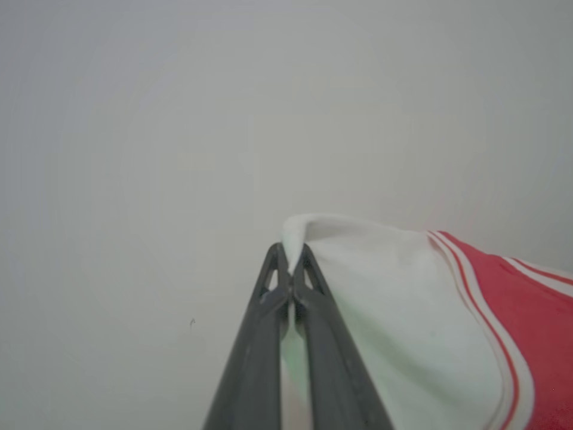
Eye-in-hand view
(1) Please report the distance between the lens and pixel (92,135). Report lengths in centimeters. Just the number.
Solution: 27.3
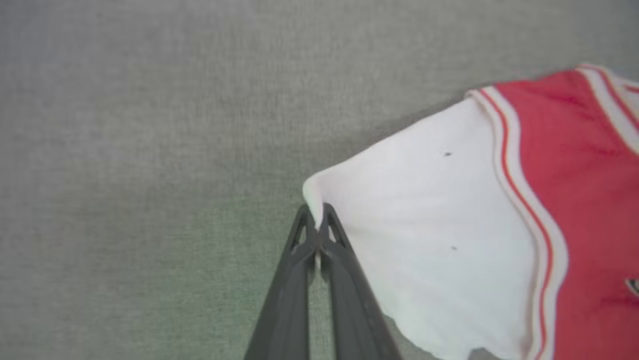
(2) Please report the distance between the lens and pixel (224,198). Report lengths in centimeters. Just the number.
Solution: 13.4
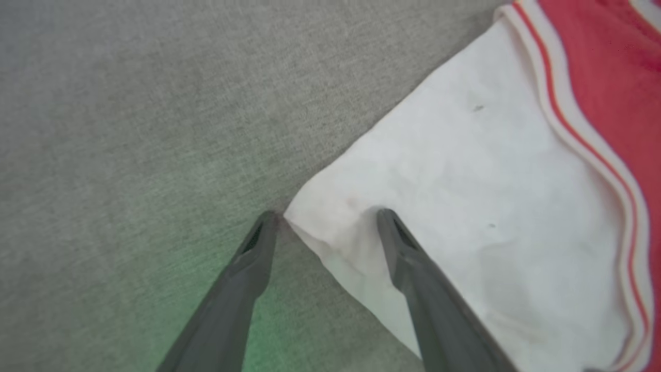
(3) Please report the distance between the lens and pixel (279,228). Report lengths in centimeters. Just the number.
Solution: 10.8
